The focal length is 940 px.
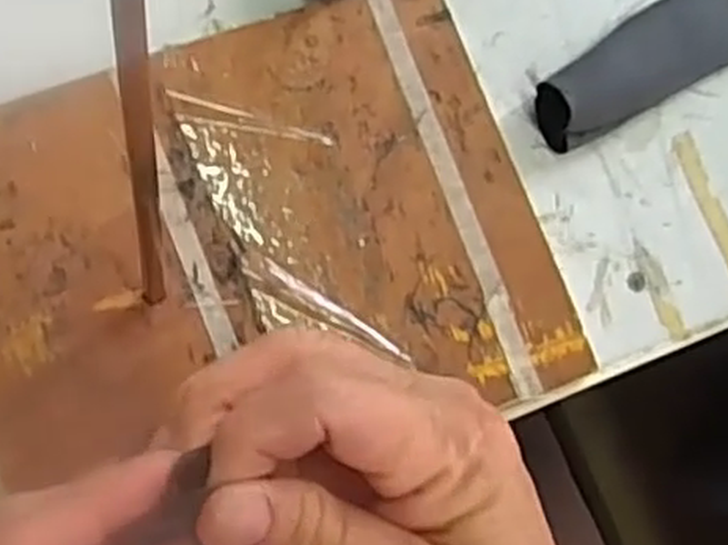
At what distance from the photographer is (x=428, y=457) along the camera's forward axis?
205 millimetres

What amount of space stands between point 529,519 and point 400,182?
18.9cm

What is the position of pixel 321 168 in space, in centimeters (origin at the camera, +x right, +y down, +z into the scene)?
(-1.8, -4.0, 37.3)

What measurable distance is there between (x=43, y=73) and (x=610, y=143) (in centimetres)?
23.6

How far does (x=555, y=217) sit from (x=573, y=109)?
4.5 centimetres

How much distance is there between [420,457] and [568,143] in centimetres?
23.0

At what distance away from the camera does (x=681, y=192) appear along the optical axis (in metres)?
0.421

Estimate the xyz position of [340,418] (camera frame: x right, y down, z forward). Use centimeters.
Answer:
(-0.5, 3.1, 20.1)

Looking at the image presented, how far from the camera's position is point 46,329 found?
33.6 centimetres

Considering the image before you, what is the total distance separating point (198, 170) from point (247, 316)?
0.196ft

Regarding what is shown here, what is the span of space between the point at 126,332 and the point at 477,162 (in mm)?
155

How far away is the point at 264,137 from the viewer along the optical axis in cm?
36.9

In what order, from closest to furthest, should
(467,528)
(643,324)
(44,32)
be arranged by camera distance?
(467,528) < (44,32) < (643,324)

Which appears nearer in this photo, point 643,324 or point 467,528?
point 467,528

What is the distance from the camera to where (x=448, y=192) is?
15.09 inches

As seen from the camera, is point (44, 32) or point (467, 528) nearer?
point (467, 528)

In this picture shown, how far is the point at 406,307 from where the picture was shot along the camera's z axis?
37.0cm

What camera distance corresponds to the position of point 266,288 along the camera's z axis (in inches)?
14.10

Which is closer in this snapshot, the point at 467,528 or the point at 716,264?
the point at 467,528

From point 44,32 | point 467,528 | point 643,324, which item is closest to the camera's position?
point 467,528

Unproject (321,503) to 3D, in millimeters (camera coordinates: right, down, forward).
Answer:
(-10, 52, 209)

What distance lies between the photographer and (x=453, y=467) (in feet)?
0.675

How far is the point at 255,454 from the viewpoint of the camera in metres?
0.202
